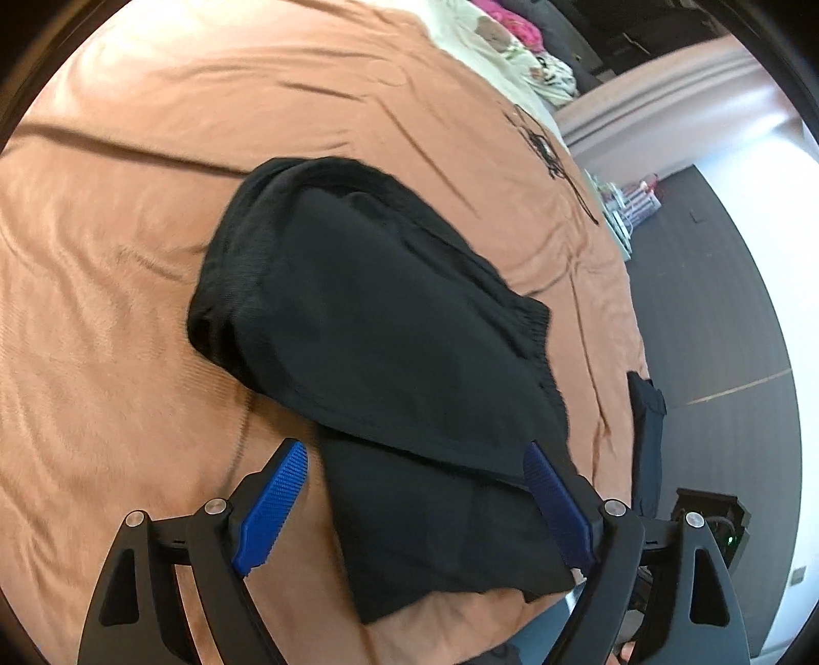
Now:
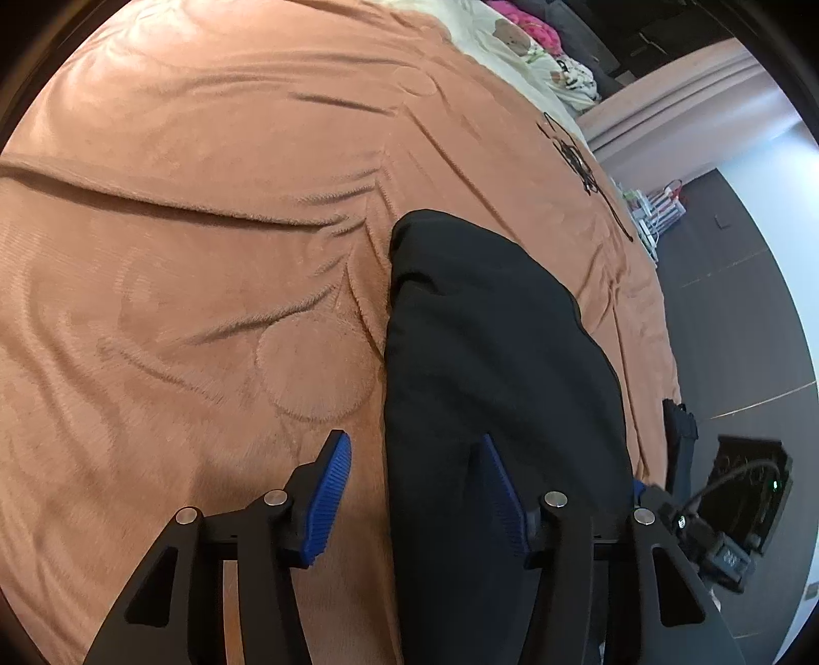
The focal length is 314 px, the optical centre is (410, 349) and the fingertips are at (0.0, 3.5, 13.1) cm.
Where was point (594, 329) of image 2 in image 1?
[541, 288]
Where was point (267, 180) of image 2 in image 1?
[257, 145]
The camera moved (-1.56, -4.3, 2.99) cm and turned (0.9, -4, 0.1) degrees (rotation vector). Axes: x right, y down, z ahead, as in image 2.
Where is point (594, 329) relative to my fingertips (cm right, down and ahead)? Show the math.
In image 1: (541, 288)
Lens distortion: too large to triangulate
Depth by eye ≈ 29.7 cm
Right of the camera ≈ 19.8 cm
Down from the camera ≈ -2.1 cm
From the fingertips = (right, down, depth) − fingertips = (19.8, -2.1, 29.7) − (0.0, 3.5, 13.1) = (19.8, -5.6, 16.6) cm
If I closed now, would that point be between the fingertips? no
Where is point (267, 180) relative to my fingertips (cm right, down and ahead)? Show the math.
In image 1: (257, 145)
Lens distortion: too large to triangulate
Depth by eye ≈ 13.6 cm
Right of the camera ≈ -7.6 cm
Down from the camera ≈ -9.0 cm
From the fingertips = (right, down, depth) − fingertips = (-7.6, -9.0, 13.6) − (0.0, 3.5, 13.1) = (-7.6, -12.5, 0.5) cm
If I closed now, would that point be between the fingertips? no
